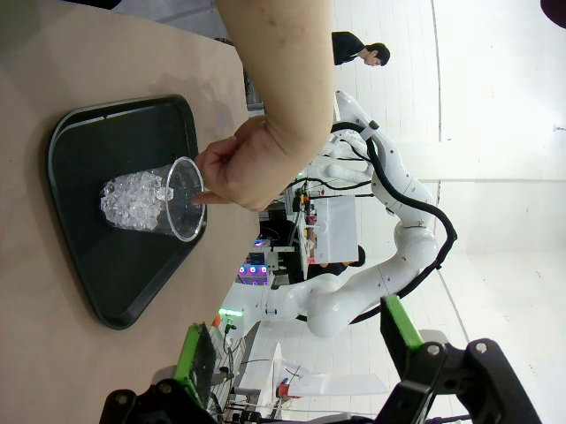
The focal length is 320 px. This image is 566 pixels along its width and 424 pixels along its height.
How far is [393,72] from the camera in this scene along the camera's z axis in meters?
3.37

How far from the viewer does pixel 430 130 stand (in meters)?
3.59

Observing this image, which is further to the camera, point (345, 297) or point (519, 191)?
point (519, 191)

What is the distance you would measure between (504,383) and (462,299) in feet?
13.02

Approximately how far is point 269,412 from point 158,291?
37.90 inches

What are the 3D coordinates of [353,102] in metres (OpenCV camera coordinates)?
(0.163, -0.332, 0.774)

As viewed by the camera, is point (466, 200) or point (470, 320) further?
point (466, 200)

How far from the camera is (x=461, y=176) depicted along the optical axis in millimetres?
3761

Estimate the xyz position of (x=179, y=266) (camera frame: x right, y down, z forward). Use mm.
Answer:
(-193, 64, 532)

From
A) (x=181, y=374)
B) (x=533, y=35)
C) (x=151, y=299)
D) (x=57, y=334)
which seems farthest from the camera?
(x=533, y=35)

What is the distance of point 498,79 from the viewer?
3.08 meters

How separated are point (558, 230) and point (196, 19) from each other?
5.49 metres

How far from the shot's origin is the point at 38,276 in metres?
0.24

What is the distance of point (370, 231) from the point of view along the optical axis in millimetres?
4160

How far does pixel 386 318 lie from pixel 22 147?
31.9 centimetres

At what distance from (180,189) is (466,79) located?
4.06m

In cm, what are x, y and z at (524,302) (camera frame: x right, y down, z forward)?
(285.0, 88.8, 307.6)

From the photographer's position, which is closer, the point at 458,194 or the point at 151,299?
the point at 151,299

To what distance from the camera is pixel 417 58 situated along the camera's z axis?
3.23m

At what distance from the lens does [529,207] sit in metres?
3.70

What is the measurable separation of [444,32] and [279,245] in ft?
10.43

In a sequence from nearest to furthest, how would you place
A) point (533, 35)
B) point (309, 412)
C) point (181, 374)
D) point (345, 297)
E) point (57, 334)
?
1. point (181, 374)
2. point (57, 334)
3. point (345, 297)
4. point (309, 412)
5. point (533, 35)

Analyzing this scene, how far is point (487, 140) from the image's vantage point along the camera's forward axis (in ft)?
11.37
